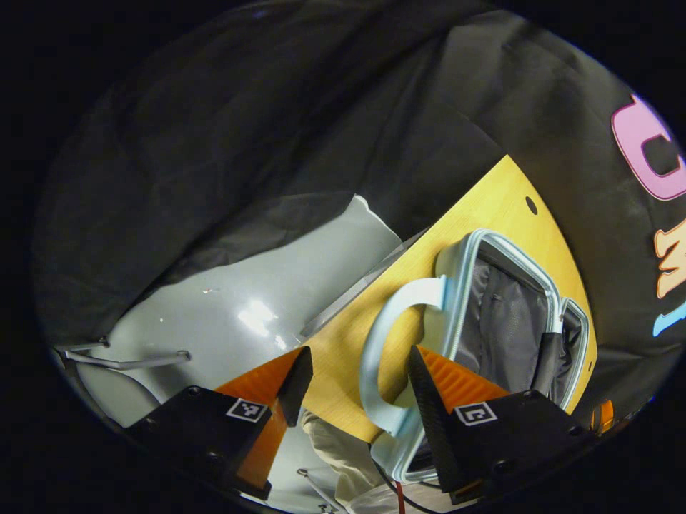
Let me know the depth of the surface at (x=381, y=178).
It's about 85.9cm away.
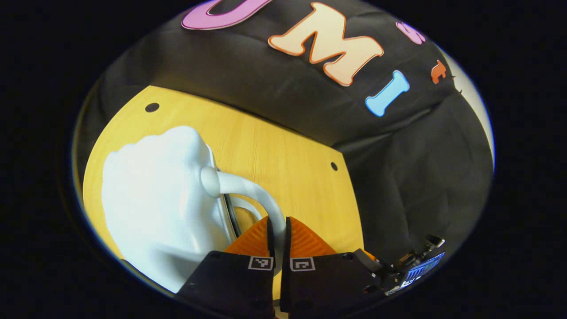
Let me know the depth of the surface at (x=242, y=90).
It's about 41.8cm away.
